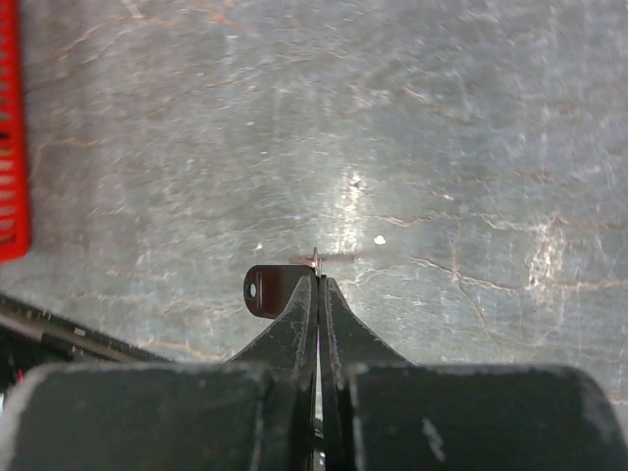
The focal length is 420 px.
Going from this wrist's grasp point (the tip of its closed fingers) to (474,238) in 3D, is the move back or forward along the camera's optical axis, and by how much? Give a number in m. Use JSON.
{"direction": "forward", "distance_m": 0.125}

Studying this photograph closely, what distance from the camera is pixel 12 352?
18.00 inches

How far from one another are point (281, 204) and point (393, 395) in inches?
11.82

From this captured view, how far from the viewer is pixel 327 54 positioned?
0.994 feet

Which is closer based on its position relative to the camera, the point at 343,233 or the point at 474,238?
the point at 474,238

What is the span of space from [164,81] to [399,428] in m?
0.385

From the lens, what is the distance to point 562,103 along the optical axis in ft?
0.813

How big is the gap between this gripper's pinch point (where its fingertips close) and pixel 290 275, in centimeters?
1.8

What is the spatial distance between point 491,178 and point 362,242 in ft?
0.317

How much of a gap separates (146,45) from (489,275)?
1.096ft

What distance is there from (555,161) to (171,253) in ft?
1.004

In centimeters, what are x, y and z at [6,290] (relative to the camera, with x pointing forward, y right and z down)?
(47.6, -34.3, 6.2)

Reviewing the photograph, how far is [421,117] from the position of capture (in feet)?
0.923

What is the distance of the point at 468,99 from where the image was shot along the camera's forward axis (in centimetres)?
26.9

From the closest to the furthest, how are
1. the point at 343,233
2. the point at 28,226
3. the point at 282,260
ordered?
the point at 343,233 < the point at 282,260 < the point at 28,226

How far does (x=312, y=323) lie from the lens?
103 millimetres

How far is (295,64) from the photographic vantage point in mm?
313

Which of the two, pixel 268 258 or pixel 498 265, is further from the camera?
pixel 268 258

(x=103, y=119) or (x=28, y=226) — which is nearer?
(x=103, y=119)

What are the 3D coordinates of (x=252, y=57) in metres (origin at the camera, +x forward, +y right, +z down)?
(0.327, -0.047, -0.137)

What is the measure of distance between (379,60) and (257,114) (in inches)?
3.98

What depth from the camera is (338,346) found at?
87 millimetres

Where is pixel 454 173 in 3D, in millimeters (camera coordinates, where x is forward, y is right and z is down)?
(276, 93, -41)

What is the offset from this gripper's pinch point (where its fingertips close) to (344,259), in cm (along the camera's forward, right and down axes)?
(16.3, 2.1, 0.0)

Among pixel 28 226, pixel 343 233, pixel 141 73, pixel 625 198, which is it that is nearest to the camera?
pixel 625 198

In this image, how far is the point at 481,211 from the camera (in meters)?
0.272

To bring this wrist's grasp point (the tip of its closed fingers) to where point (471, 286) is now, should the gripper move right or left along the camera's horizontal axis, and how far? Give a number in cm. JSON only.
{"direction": "right", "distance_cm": 10.3}
